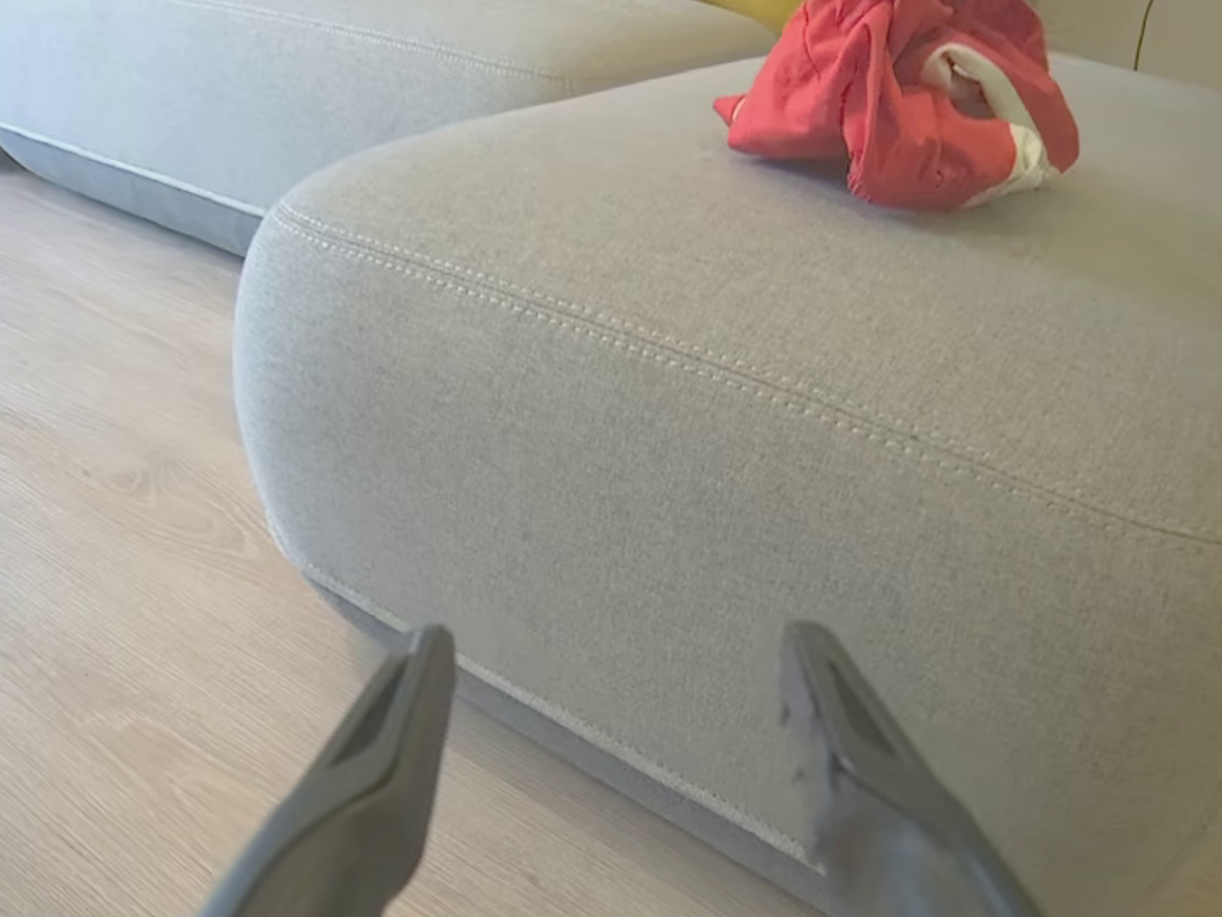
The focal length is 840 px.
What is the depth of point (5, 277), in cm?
102.1
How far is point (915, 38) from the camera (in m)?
0.370
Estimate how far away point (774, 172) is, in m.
0.428
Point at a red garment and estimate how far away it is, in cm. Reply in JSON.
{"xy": [907, 33], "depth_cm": 35.7}
